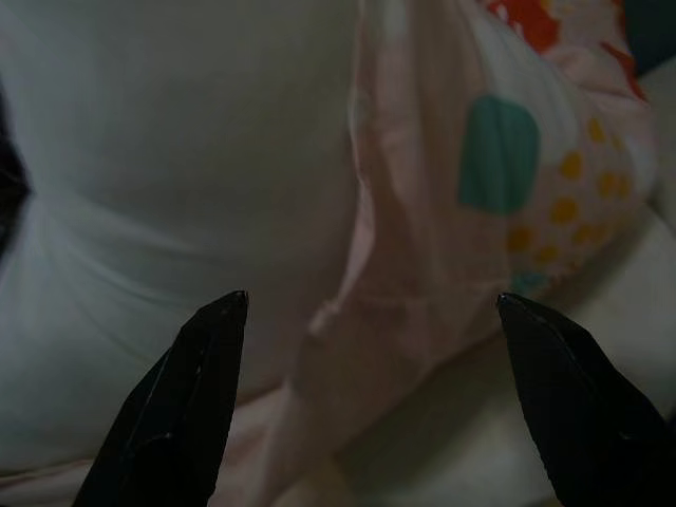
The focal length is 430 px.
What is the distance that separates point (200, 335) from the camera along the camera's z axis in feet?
0.286

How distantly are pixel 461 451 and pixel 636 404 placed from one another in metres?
0.264

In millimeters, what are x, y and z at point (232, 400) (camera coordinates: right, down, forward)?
(-24, 35, 97)

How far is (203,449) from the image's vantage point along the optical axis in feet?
0.251

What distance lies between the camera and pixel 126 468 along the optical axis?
63 mm

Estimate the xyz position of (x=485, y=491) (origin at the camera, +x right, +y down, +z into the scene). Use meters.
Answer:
(0.099, 0.166, 0.288)

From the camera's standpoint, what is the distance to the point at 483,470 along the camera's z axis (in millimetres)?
294

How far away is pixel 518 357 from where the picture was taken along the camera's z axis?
4.02 inches

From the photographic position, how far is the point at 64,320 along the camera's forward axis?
186 mm

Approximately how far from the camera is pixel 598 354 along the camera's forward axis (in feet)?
0.268

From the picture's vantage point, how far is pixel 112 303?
0.177m

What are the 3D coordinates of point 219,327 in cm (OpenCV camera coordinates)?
(-2.6, 1.7, 9.0)

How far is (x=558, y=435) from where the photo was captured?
84 mm
